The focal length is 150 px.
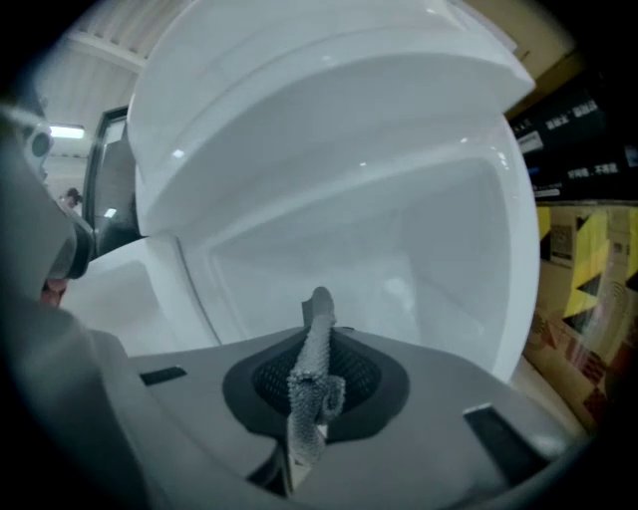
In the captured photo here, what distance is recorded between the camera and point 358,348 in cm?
6.9

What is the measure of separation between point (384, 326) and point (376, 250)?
0.476 ft

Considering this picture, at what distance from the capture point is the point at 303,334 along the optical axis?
9.2 cm

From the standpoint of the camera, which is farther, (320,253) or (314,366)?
(320,253)

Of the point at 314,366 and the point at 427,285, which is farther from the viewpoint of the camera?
the point at 427,285

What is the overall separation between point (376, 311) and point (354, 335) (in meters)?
0.198

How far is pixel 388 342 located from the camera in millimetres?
72

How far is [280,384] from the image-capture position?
65 millimetres

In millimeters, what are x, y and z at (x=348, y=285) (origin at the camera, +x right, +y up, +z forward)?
(51, -57, 260)

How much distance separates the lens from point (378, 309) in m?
0.254

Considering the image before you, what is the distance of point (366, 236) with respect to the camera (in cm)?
24.4

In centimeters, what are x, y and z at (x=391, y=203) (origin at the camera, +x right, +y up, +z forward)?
(11.5, 7.9, 22.0)

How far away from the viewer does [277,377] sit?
0.207 feet

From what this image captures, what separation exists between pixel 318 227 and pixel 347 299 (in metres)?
0.137

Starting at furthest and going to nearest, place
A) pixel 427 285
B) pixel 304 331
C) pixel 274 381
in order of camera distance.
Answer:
pixel 427 285 > pixel 304 331 > pixel 274 381

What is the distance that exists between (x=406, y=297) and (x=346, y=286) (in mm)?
112

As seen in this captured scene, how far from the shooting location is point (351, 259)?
0.834ft

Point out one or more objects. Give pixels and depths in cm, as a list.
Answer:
- cloth (311, 383): 6.6 cm
- open cabinet (399, 260): 23.9 cm
